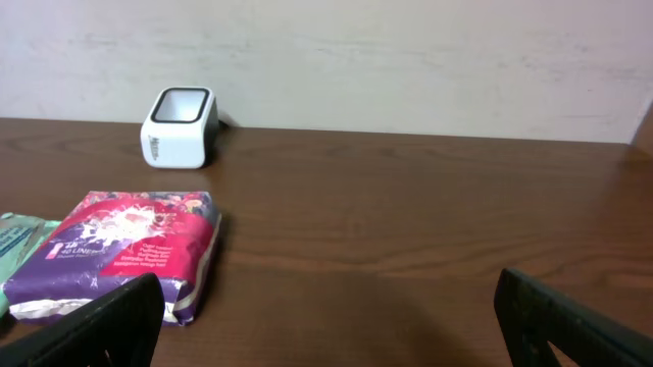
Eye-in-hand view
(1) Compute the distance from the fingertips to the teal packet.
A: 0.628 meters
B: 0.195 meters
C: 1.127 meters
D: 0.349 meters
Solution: D
